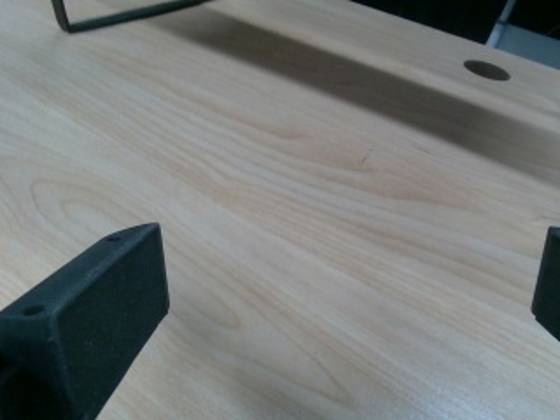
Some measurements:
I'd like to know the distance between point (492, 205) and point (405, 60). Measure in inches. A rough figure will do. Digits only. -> 6
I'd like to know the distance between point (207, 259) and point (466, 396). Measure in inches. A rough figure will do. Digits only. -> 3
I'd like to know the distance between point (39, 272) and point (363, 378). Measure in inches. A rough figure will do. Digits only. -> 4
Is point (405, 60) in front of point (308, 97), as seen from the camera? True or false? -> false
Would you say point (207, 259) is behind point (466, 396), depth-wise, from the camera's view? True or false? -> true
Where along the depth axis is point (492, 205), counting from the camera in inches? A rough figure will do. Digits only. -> 6
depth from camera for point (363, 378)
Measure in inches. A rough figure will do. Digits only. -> 4
